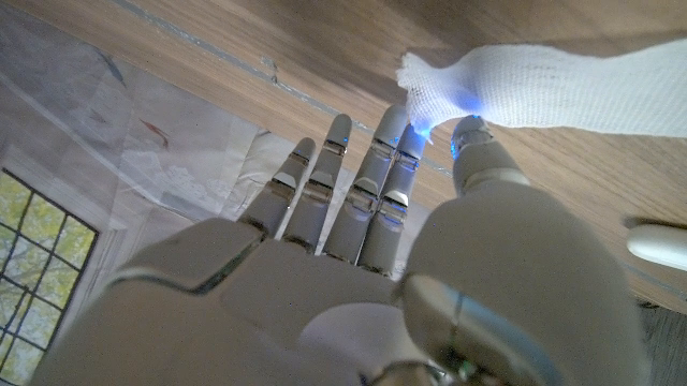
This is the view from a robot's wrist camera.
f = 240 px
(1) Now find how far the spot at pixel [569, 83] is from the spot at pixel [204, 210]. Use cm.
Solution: My estimate is 49.5 cm.
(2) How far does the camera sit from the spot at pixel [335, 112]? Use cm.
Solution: That's 22.5 cm.
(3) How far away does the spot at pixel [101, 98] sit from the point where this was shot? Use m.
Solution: It's roughly 0.402 m from the lens.
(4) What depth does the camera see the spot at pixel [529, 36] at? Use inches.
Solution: Maybe 3.3 in.
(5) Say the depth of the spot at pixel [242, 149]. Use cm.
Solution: It's 45.4 cm away.
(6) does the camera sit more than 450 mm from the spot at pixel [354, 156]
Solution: nope
